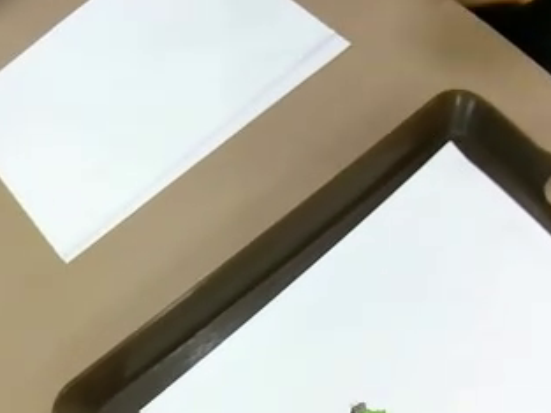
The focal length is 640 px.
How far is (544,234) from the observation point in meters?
0.432

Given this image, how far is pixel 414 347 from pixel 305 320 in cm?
7.6

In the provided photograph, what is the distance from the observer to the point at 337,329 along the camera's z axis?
0.418 meters

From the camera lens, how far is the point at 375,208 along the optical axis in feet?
1.486

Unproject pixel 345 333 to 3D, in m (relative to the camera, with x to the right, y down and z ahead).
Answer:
(0.048, 0.084, 0.417)

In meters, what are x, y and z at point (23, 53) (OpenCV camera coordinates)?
(-0.239, -0.151, 0.568)

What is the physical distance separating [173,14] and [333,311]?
31.4cm

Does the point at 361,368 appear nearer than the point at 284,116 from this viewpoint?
Yes

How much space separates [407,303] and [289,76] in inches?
8.34

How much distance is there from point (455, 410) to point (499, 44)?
0.307m

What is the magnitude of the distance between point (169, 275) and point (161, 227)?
3.9 cm

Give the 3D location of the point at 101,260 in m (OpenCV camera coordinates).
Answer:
(-0.130, 0.041, 0.464)

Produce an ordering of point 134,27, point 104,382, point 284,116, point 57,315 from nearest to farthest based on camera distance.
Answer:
point 104,382
point 57,315
point 284,116
point 134,27

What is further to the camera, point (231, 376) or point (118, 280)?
point (118, 280)

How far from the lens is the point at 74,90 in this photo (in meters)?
0.538

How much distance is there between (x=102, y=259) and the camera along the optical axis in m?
0.463

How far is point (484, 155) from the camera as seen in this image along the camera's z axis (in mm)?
462

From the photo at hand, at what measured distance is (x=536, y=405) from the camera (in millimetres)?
381

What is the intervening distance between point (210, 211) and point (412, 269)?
154mm

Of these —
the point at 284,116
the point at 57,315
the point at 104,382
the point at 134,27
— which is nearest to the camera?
the point at 104,382

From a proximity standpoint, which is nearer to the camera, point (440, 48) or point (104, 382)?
point (104, 382)

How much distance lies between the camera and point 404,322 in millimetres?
416

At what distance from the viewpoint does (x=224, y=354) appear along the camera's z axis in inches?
16.47
